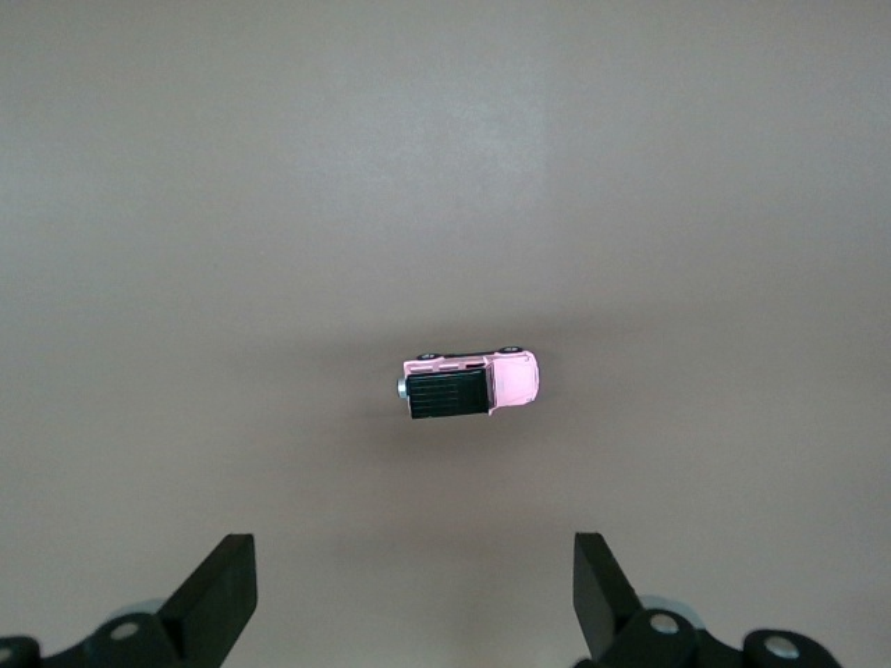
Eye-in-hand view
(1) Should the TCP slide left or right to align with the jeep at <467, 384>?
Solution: Right, no doubt.
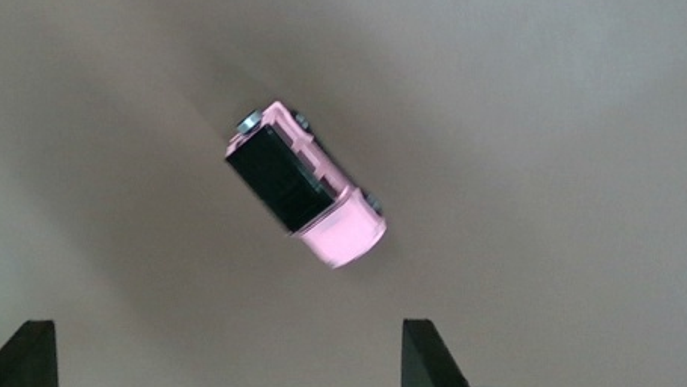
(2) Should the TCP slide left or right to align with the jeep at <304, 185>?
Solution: Right, no doubt.
